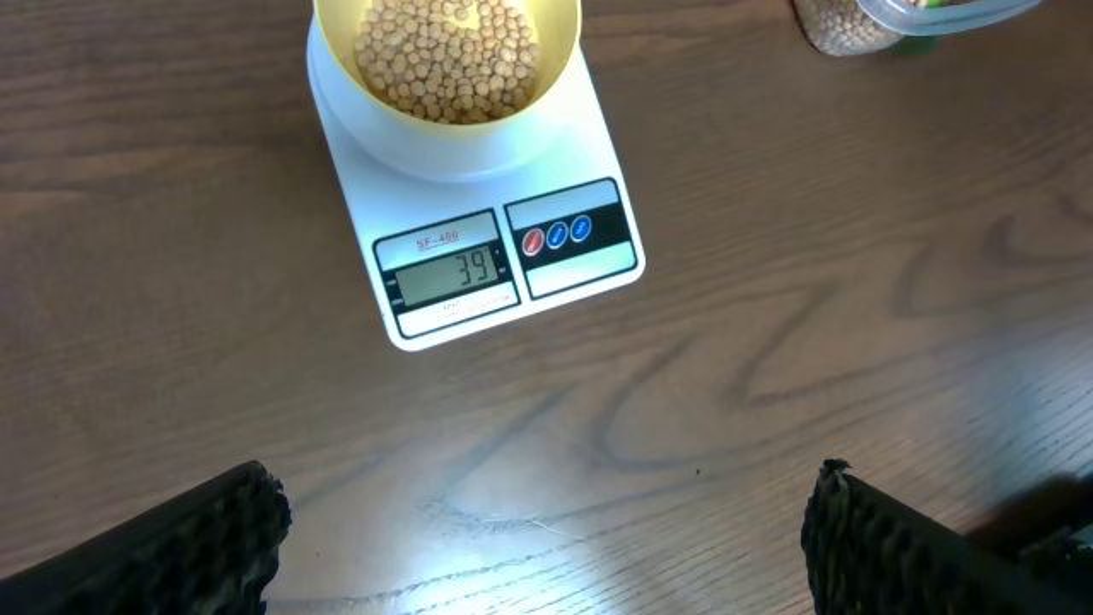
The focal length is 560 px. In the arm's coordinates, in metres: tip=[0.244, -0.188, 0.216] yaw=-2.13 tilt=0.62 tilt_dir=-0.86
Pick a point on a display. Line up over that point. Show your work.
Display: pixel (465, 270)
Where the gripper would land: (463, 419)
Error right in the picture ≈ -0.002 m
Error up in the picture ≈ 0.081 m
Picture right, in the arm's axes = (cos(yaw), sin(yaw)) = (cos(-2.13), sin(-2.13)) = (-0.531, -0.848)
Picture up, in the arm's axes = (-sin(yaw), cos(yaw)) = (0.848, -0.531)
Move = error right × picture right + error up × picture up = -0.002 × (-0.531, -0.848) + 0.081 × (0.848, -0.531) = (0.070, -0.041) m
Goal = tip + move = (0.244, -0.188) + (0.070, -0.041) = (0.314, -0.229) m
Distance to move = √(0.070² + (-0.041)²) = 0.081 m
Lined up to begin with (within 0.02 m)? 0.081 ≥ 0.02, so no
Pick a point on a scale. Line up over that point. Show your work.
Scale: pixel (490, 248)
Where the gripper would land: (463, 419)
Error right in the picture ≈ 0.011 m
Error up in the picture ≈ 0.094 m
Picture right, in the arm's axes = (cos(yaw), sin(yaw)) = (cos(-2.13), sin(-2.13)) = (-0.531, -0.848)
Picture up, in the arm's axes = (-sin(yaw), cos(yaw)) = (0.848, -0.531)
Move = error right × picture right + error up × picture up = 0.011 × (-0.531, -0.848) + 0.094 × (0.848, -0.531) = (0.074, -0.059) m
Goal = tip + move = (0.244, -0.188) + (0.074, -0.059) = (0.318, -0.247) m
Distance to move = √(0.074² + (-0.059)²) = 0.095 m
Lined up to begin with (within 0.02 m)? 0.095 ≥ 0.02, so no
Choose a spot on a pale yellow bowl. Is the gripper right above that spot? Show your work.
Pale yellow bowl: pixel (555, 35)
Where the gripper would land: (463, 419)
Error right in the picture ≈ 0.036 m
Error up in the picture ≈ 0.196 m
Picture right, in the arm's axes = (cos(yaw), sin(yaw)) = (cos(-2.13), sin(-2.13)) = (-0.531, -0.848)
Picture up, in the arm's axes = (-sin(yaw), cos(yaw)) = (0.848, -0.531)
Move = error right × picture right + error up × picture up = 0.036 × (-0.531, -0.848) + 0.196 × (0.848, -0.531) = (0.147, -0.135) m
Goal = tip + move = (0.244, -0.188) + (0.147, -0.135) = (0.391, -0.323) m
Distance to move = √(0.147² + (-0.135)²) = 0.200 m
Lined up (within 0.02 m)? 0.200 ≥ 0.02, so no
